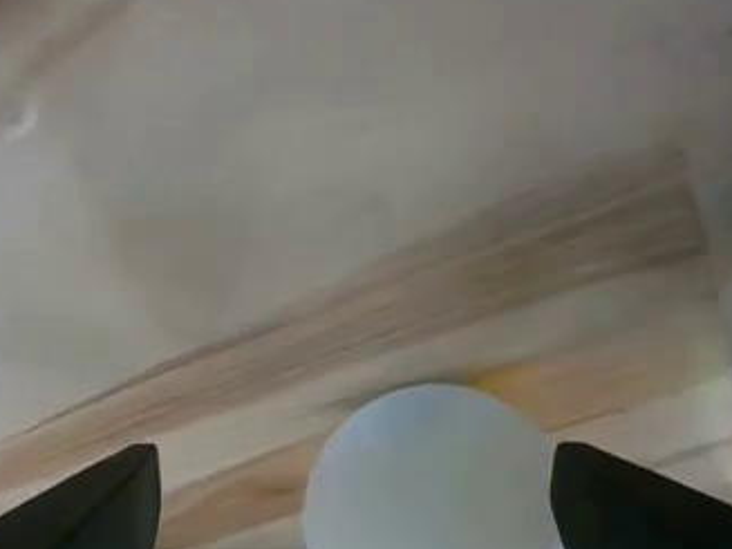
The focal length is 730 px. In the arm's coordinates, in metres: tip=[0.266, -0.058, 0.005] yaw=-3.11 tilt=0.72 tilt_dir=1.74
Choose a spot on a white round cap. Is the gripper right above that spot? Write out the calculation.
White round cap: at (435, 516)
Spot straight below the gripper: (341, 351)
Offset right in the picture: about 0.013 m
Offset up in the picture: about -0.015 m
Picture right, in the arm's axes = (cos(yaw), sin(yaw)) = (cos(-3.11), sin(-3.11)) = (-1.000, -0.032)
Picture up, in the arm's axes = (-sin(yaw), cos(yaw)) = (0.032, -1.000)
Move = offset right * picture right + offset up * picture up = 0.013 * (-1.000, -0.032) + (-0.015) * (0.032, -1.000) = (-0.013, 0.015) m
Goal = tip + move = (0.266, -0.058) + (-0.013, 0.015) = (0.253, -0.043) m
Distance to move = sqrt((-0.013)^2 + 0.015^2) = 0.01985 m
Lined up (within 0.02 m)? 0.01985 < 0.02, so yes
